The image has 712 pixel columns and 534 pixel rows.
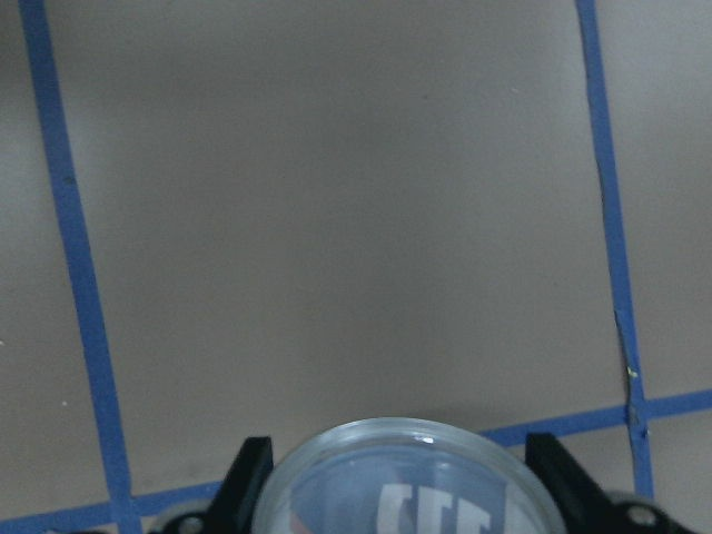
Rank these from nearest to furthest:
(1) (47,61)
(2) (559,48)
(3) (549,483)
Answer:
(3) (549,483) → (1) (47,61) → (2) (559,48)

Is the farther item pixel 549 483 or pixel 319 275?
pixel 319 275

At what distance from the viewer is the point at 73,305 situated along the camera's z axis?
0.724 ft

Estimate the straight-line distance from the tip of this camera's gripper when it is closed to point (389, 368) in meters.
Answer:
0.081

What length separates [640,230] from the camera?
0.253 metres

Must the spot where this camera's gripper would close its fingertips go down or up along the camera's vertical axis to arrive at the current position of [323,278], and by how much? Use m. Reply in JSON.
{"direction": "up", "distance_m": 0.053}

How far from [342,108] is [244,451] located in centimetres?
15.4

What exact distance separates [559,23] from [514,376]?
0.553ft

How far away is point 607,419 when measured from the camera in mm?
256

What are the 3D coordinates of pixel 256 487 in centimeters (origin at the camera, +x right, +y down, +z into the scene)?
(-2.6, 5.6, 13.2)

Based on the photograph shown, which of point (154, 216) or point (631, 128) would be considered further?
point (631, 128)

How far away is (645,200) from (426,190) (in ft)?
0.362

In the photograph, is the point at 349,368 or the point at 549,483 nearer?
the point at 549,483

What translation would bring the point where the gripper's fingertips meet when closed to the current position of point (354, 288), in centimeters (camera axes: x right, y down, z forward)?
(-1.4, -4.9, 7.6)

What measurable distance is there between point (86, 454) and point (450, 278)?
0.180 metres

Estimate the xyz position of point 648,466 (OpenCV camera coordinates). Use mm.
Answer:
(147, 100, 260)

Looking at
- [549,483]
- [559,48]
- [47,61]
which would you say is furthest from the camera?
[559,48]

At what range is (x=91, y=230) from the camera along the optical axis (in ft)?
0.723

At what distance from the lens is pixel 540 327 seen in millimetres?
249

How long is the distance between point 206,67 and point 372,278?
0.117 m

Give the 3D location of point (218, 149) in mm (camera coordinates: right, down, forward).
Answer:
(-60, -52, 225)

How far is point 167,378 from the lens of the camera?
8.95 inches

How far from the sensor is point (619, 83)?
0.813ft

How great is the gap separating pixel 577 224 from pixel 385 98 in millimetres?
110

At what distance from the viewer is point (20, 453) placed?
221mm

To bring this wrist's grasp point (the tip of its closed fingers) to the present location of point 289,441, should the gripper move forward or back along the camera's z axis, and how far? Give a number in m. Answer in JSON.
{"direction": "forward", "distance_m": 0.076}

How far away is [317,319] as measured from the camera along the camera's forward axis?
0.770 ft
